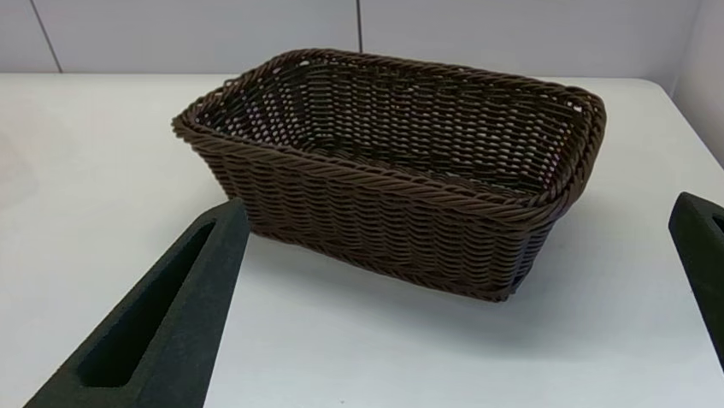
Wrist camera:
Question: What's the spatial distance between the spot at pixel x=287, y=58 and the spot at pixel x=568, y=221, in cm?
Answer: 28.6 centimetres

Question: The spot at pixel x=244, y=91: how much farther than the spot at pixel x=374, y=251, in cm?
Answer: 8.6 centimetres

Question: Need depth of the spot at pixel x=287, y=58 from the camera. Measure in cm.
Answer: 51.4 centimetres

Question: Ranking the spot at pixel x=275, y=365 and the spot at pixel x=568, y=221 by distance from the camera, which comes out farther?
Answer: The spot at pixel x=568, y=221

Question: How far is it from the spot at pixel x=161, y=221 over to the spot at pixel x=374, y=251, in cm?
Answer: 19.7 centimetres

Question: In this picture, how far from the camera is the spot at pixel x=161, y=221, in cm?
Answer: 47.4 centimetres

